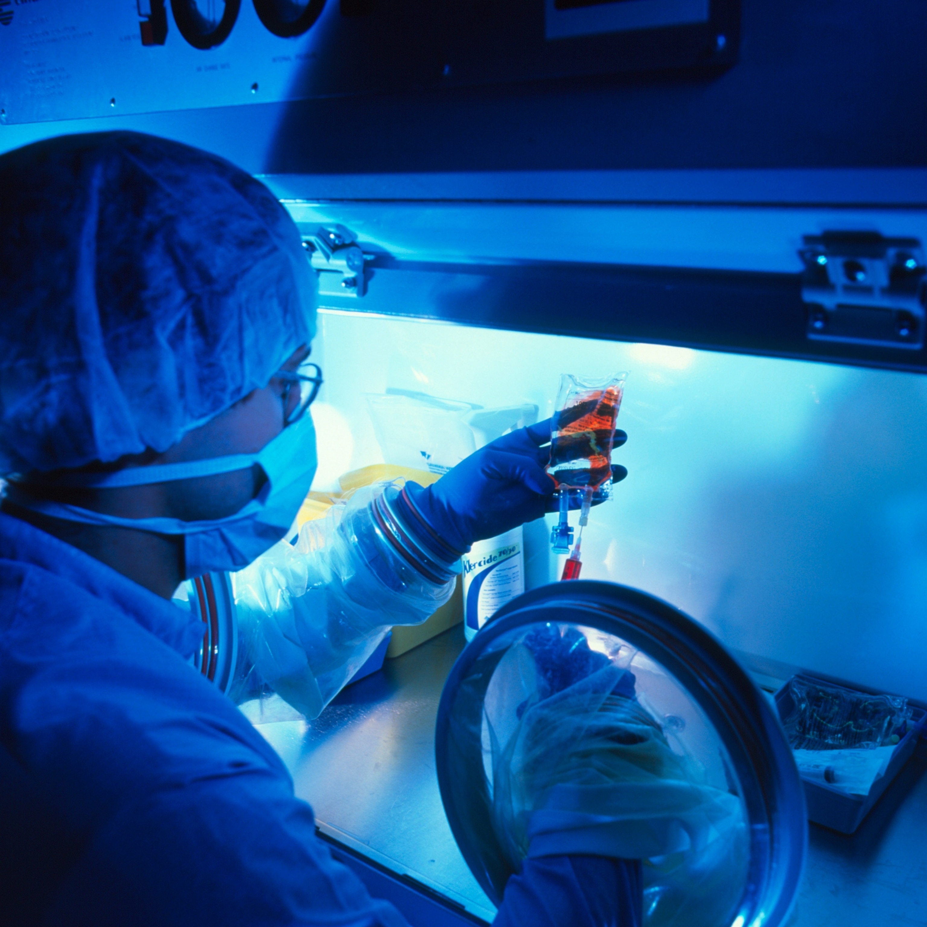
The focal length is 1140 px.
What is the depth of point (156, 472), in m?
0.739
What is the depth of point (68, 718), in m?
0.657
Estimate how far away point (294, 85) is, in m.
0.751
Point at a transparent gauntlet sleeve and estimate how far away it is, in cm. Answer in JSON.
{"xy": [326, 604], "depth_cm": 102.9}
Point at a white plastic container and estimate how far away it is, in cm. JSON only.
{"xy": [491, 578], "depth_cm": 112.4}
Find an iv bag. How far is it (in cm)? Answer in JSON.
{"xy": [584, 431], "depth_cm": 96.6}
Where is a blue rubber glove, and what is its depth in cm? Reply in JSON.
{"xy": [492, 489], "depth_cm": 97.9}
